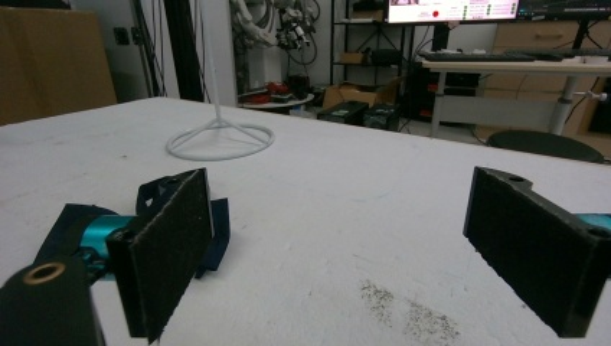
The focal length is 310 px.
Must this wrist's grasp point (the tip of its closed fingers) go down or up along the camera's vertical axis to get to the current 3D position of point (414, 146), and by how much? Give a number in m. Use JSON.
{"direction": "up", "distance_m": 0.039}

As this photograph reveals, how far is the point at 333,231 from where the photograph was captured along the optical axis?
0.227 m

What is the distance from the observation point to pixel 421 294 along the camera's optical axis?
6.78 inches

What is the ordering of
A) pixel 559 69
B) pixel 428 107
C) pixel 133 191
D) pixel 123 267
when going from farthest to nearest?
pixel 428 107, pixel 559 69, pixel 133 191, pixel 123 267

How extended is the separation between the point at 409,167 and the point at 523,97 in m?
2.226

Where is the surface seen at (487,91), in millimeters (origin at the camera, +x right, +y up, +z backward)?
(1291, 573, -2201)

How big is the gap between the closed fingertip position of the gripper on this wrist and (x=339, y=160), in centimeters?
23.7

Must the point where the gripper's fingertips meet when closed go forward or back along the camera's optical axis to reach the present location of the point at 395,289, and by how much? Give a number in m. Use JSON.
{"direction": "forward", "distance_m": 0.064}

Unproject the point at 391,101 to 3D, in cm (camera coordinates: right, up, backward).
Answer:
(75.4, 62.1, -274.5)

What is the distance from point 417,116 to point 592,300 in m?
2.858

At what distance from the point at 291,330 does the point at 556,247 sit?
4.80 inches

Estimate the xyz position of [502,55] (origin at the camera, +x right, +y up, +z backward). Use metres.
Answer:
(0.851, 0.505, -1.342)

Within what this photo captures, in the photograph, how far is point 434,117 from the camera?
1.740m

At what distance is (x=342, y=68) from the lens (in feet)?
11.052

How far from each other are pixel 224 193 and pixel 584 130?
237.8 cm

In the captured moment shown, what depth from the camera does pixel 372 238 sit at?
0.219m

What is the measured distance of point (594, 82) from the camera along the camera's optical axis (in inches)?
71.08

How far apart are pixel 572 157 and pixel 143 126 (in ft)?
3.678

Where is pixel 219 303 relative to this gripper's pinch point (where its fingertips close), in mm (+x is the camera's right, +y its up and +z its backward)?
(-55, -64, -57)

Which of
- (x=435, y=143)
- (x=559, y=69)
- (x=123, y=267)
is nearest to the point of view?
(x=123, y=267)

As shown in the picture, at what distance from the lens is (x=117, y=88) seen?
237.5 centimetres

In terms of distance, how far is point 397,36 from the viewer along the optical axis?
3.033m

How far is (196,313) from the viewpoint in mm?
163

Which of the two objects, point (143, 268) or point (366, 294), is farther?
point (366, 294)

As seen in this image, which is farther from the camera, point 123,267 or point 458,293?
point 458,293

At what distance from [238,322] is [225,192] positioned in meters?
0.143
